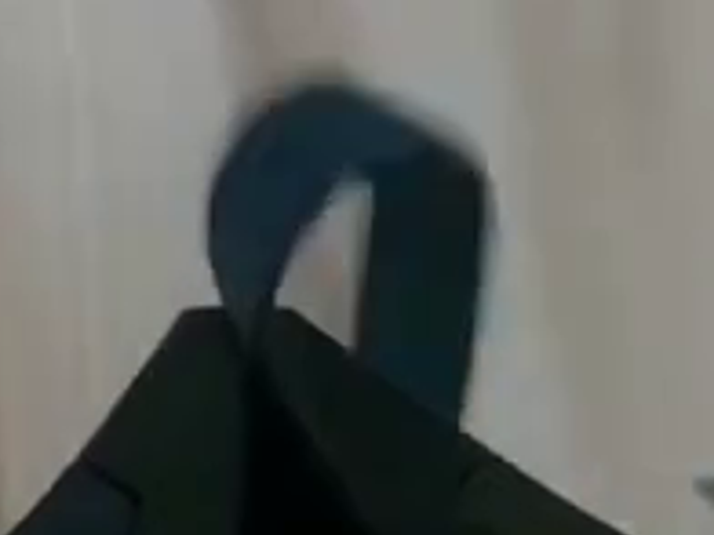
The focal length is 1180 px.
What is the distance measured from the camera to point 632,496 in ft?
0.653

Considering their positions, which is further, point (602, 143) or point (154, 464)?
point (602, 143)

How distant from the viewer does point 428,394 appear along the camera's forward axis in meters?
0.184

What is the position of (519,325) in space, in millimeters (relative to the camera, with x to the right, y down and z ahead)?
(24, 8, 191)

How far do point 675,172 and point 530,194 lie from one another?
0.088 ft

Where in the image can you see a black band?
[347, 216]

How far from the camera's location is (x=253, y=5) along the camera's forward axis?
0.567ft

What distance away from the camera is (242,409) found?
0.085 meters

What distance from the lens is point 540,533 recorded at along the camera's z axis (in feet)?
0.227

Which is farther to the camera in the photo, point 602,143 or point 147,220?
point 602,143

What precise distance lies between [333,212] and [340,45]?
0.083ft

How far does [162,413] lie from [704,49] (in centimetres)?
14.9

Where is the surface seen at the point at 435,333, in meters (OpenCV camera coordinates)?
(0.011, 0.009, 0.185)

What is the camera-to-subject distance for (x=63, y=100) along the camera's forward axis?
0.528 ft

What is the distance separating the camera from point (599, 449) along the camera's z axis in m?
0.197

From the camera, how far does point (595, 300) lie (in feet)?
0.645
